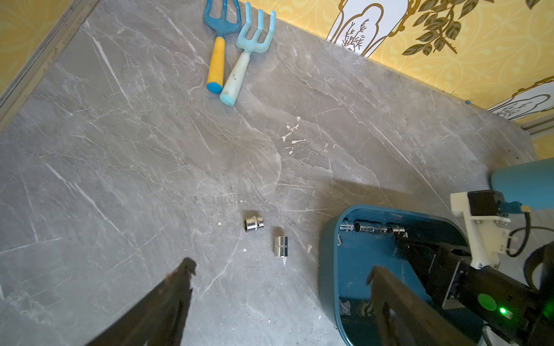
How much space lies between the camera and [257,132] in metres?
0.330

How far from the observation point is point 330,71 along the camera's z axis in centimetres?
42.6

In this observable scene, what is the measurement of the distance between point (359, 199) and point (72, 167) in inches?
16.68

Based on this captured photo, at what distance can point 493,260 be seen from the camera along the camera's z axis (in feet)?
0.710

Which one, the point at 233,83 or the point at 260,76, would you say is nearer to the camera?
the point at 233,83

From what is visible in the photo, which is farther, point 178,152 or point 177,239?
point 178,152

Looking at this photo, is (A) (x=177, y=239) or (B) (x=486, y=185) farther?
(B) (x=486, y=185)

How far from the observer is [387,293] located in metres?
0.081

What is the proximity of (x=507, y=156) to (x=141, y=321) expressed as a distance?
32.27 inches

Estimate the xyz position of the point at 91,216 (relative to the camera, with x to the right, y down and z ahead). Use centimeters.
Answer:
(-22.6, 5.5, 23.4)

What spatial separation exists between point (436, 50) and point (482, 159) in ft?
0.932

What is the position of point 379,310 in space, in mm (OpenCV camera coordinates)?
(46, 61, 87)

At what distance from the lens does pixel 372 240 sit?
1.075 ft

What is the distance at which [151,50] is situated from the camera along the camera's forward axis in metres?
0.318

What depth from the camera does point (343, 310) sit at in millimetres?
281

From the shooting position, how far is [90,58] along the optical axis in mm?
286

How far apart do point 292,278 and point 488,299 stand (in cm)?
21.3
